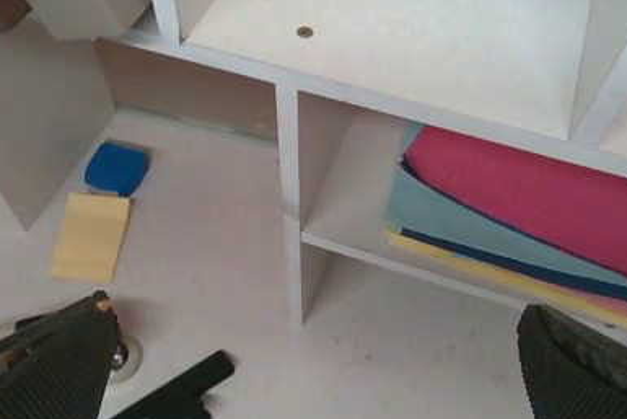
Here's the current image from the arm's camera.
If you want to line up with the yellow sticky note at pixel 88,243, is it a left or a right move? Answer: Looks like left.
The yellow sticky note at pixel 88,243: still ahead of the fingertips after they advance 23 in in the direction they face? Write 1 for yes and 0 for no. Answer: 0
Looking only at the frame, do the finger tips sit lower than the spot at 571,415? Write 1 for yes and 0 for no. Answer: 0.
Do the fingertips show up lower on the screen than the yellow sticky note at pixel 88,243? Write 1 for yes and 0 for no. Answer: 1.
